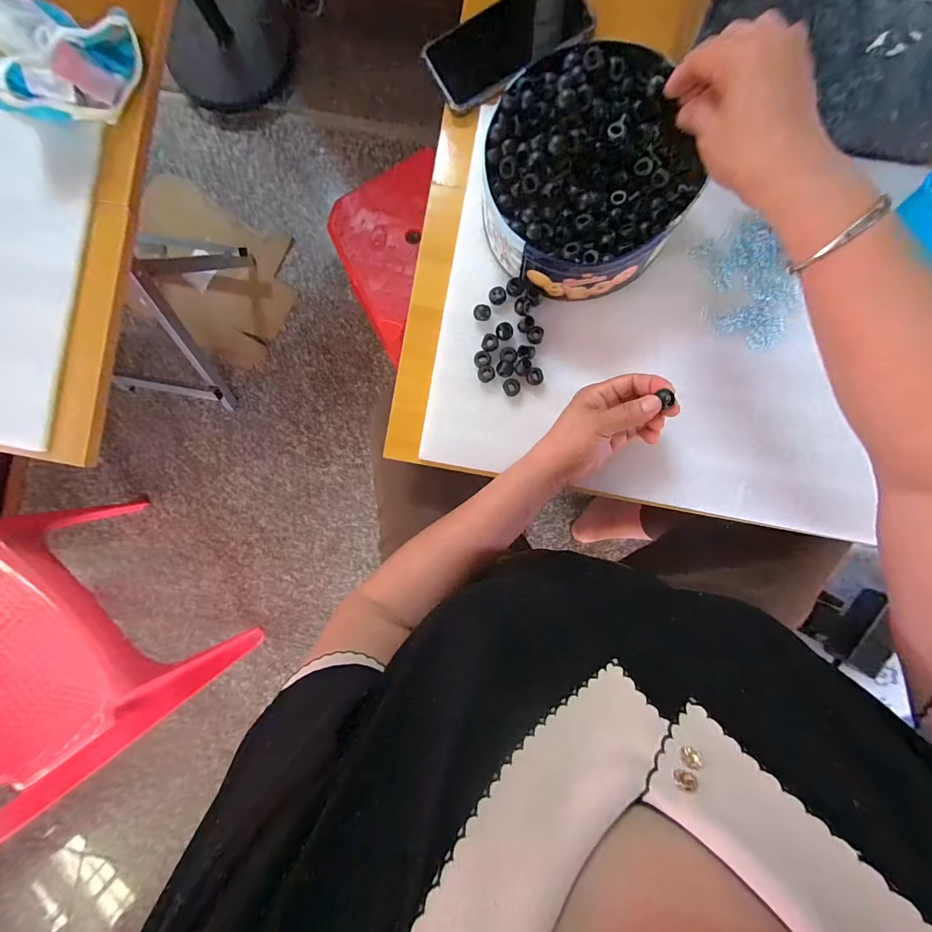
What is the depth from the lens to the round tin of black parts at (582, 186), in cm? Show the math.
Opposite edges: (597, 40), (597, 297)
True size across the view ≈ 23.7 cm
Size in pixels = 297 - 40 = 257 px
Focal length ≈ 390 px
Distance = focal length × true size / size in pixels = 390 × 23.7 / 257 = 36.0 cm
